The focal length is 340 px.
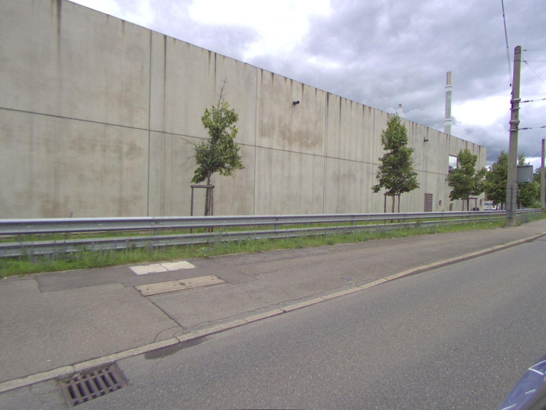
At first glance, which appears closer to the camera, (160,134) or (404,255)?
(404,255)

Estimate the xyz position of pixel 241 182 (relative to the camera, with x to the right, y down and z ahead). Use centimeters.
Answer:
(-148, -100, 1570)

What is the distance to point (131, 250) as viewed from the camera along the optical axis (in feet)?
25.0

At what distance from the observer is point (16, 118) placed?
32.8 ft

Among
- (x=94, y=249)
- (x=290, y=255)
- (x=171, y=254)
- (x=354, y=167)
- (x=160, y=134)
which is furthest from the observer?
(x=354, y=167)

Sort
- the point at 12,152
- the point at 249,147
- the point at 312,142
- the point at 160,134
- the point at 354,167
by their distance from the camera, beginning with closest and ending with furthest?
the point at 12,152 < the point at 160,134 < the point at 249,147 < the point at 312,142 < the point at 354,167

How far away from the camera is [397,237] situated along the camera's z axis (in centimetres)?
1312

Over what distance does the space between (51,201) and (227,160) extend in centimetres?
576

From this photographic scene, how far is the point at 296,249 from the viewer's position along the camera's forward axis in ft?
31.3

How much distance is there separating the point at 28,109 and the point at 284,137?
10812 mm

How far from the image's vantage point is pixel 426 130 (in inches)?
1115

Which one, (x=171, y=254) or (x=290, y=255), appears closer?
(x=171, y=254)

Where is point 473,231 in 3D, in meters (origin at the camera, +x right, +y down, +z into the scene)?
(9.72, 1.24, 16.64)

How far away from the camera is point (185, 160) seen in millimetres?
13776

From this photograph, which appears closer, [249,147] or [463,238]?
[463,238]

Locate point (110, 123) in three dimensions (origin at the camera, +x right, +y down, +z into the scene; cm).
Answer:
(-574, -277, 1182)

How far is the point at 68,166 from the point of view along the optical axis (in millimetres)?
10973

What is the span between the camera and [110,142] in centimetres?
1181

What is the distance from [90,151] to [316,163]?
11650 mm

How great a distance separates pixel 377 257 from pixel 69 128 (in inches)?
406

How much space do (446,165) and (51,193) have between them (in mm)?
30848

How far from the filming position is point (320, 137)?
19.3m

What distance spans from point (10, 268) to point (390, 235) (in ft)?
39.0
